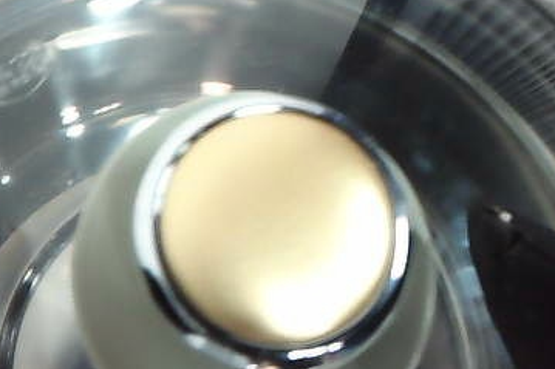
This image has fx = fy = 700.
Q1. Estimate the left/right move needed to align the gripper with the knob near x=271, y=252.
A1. 6 millimetres to the right.

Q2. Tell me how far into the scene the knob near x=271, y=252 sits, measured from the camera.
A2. About 118 millimetres.

